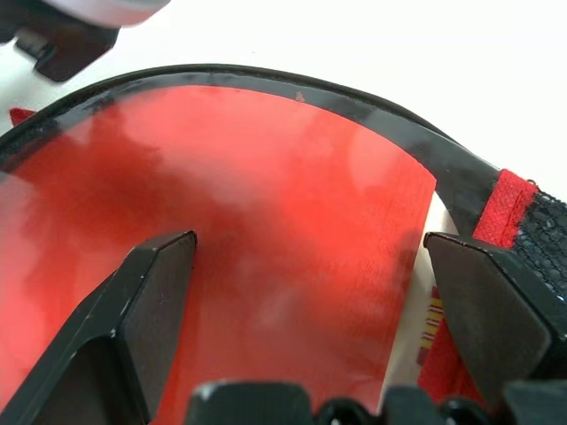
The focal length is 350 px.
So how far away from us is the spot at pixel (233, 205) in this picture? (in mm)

115

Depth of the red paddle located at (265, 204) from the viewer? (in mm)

115

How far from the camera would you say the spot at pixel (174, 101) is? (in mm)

140

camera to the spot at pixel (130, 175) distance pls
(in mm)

120

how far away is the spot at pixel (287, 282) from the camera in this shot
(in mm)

102

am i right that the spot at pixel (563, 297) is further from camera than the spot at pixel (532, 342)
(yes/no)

yes

